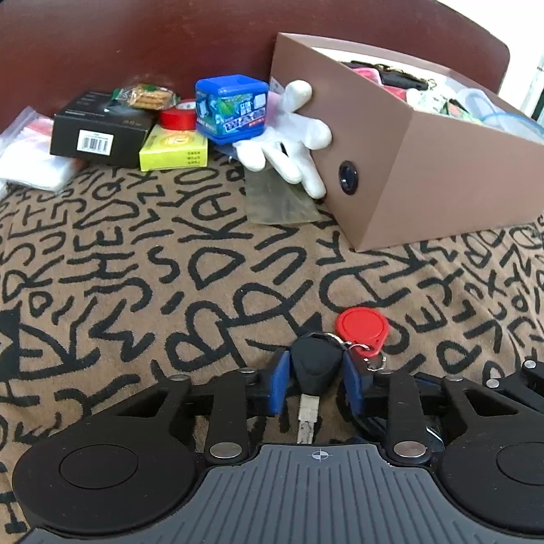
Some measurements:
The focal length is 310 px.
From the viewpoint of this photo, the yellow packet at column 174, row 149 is 24.5 centimetres away.
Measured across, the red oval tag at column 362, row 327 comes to 3.1 centimetres.
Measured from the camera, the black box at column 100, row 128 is 20.5 centimetres away.
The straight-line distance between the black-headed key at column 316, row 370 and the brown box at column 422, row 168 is 14.0 centimetres.
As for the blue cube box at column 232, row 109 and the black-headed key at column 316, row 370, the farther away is the blue cube box.
